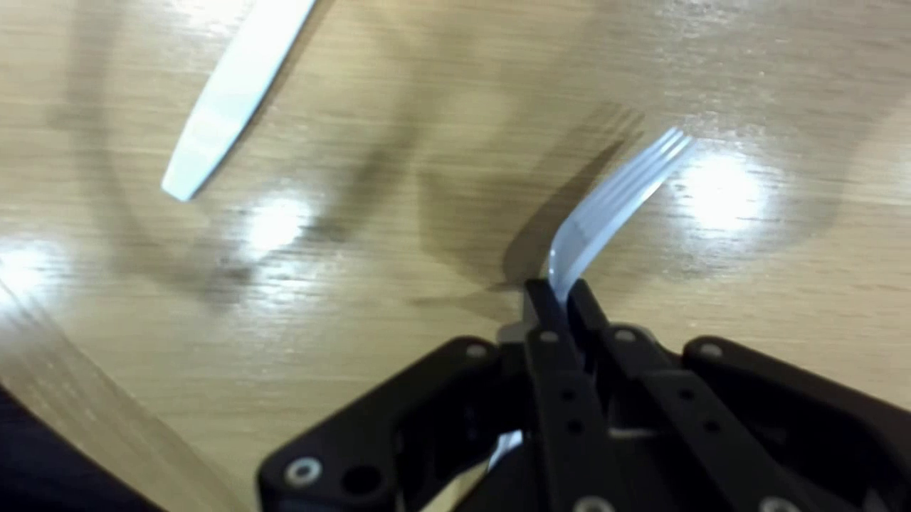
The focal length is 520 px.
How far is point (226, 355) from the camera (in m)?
0.17
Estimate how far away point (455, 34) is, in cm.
13.7
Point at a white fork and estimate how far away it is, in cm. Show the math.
Position in the image: (621, 193)
Edge pixels: (549, 281), (674, 128)
Span in pixels = √((674 - 549)² + (281 - 128)²) = 198 px
Physical span ≈ 5.7 cm
Depth = focal length × physical span / span in pixels = 520 × 5.7 / 198 = 15.0 cm
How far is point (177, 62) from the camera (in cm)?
13.4
